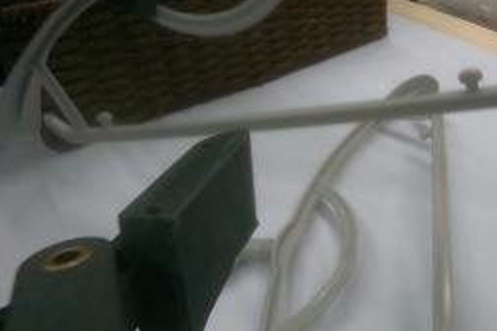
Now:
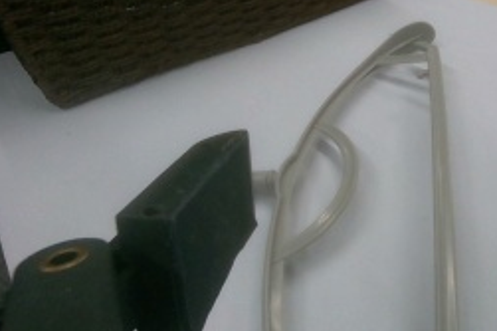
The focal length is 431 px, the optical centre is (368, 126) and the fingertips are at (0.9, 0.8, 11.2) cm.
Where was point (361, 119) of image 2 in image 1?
[361, 180]
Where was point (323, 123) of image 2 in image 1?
[323, 184]
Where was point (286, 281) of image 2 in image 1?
out of view
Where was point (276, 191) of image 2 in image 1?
[272, 262]
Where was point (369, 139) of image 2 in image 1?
[368, 203]
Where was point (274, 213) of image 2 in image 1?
[269, 288]
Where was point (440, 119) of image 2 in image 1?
[442, 182]
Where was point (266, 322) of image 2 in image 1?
out of view
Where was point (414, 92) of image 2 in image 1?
[416, 149]
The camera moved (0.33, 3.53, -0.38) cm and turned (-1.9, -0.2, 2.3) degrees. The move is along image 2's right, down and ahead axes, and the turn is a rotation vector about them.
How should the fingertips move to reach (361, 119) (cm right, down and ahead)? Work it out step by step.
Match in image 1: (361, 180)
Lens distortion: small
Without the rotation = (361, 180) rotated by (1.9, 0.2, -2.3) degrees = (364, 166)
Shift in y = 166 - 119 = 47 px
Pixels from centre = 166 - 126 = 40 px
Depth = (focal length * move down - pixels from centre * move ahead) / shift = (431 * 3.53 - 40 * (-0.38)) / 47 = (1521.43 - (-15.2)) / 47 = 1536.63 / 47 = 32.7 cm
Right of the camera = (x - centre x) * depth / focal length = (361 - 368) * 32.7 / 431 = -0.5 cm
Down from the camera = (y - centre y) * depth / focal length = (119 - 126) * 32.7 / 431 = -0.5 cm
Offset = (right, down, depth) - fingertips = (-0.5, -0.5, 32.7) - (0.9, 0.8, 11.2) = (-1.4, -1.3, 21.5) cm
Is that point where the fingertips would close? no
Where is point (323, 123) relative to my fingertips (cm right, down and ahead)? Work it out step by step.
Match in image 1: (323, 184)
Lens distortion: small
Without the rotation = (323, 184) rotated by (1.9, 0.2, -2.3) degrees = (327, 171)
Shift in y = 171 - 123 = 48 px
Pixels from centre = 171 - 126 = 45 px
Depth = (focal length * move down - pixels from centre * move ahead) / shift = (431 * 3.53 - 45 * (-0.38)) / 48 = (1521.43 - (-17.1)) / 48 = 1538.53 / 48 = 32.1 cm
Right of the camera = (x - centre x) * depth / focal length = (323 - 368) * 32.1 / 431 = -3.4 cm
Down from the camera = (y - centre y) * depth / focal length = (123 - 126) * 32.1 / 431 = -0.2 cm
Offset = (right, down, depth) - fingertips = (-3.4, -0.2, 32.1) - (0.9, 0.8, 11.2) = (-4.3, -1.0, 20.9) cm
Is that point where the fingertips would close? no
